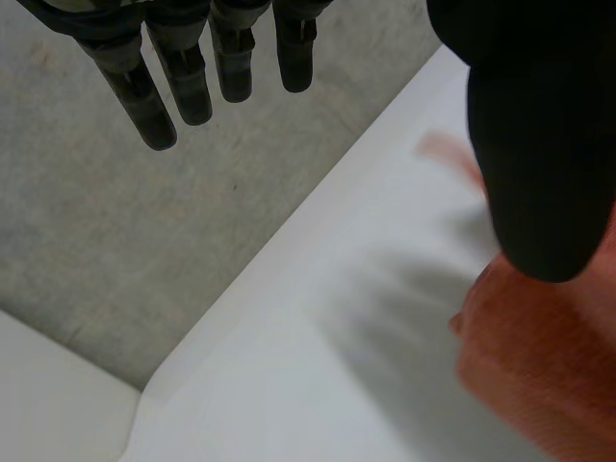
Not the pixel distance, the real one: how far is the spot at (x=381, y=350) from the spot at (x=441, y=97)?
About 34.8 centimetres
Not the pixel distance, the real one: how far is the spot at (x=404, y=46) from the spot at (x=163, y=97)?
About 40.2 centimetres
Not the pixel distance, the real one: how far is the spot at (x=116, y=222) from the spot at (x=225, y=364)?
About 30.4 centimetres
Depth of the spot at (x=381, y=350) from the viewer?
About 23.8 centimetres
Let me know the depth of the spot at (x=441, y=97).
About 46.1 centimetres
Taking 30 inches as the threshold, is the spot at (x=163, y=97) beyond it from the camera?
No
